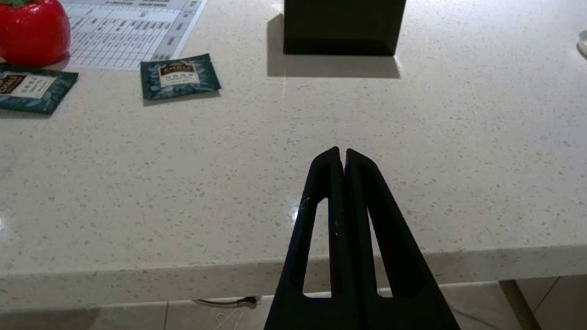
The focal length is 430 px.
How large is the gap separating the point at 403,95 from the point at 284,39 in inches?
6.01

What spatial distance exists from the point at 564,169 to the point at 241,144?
0.282 meters

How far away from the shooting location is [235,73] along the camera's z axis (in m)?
0.476

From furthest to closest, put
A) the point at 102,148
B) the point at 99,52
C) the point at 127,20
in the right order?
1. the point at 127,20
2. the point at 99,52
3. the point at 102,148

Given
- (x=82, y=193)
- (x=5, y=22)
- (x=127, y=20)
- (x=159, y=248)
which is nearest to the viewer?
(x=159, y=248)

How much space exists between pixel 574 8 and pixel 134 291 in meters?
0.743

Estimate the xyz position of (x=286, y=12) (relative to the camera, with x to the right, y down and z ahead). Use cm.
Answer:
(-0.8, -16.7, 48.4)

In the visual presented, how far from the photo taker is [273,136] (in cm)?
39.2

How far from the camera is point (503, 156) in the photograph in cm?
38.2

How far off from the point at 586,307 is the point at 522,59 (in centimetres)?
73.4

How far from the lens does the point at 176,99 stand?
1.411 feet

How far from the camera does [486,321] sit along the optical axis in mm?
1197

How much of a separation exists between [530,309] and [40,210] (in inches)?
49.54

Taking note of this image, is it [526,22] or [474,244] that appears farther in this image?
[526,22]

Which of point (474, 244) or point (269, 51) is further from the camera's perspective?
point (269, 51)

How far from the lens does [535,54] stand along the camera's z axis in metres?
0.548

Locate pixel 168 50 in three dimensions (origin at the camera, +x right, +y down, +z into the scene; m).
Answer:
(-0.144, -0.133, 0.511)

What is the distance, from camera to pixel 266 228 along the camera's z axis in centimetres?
30.6

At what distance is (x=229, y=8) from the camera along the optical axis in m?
0.618

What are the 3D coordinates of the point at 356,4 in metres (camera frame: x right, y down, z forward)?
(0.069, -0.175, 0.479)

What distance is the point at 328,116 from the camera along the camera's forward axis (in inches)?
16.50

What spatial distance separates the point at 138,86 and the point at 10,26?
12.6 centimetres

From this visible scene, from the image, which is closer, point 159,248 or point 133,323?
point 159,248
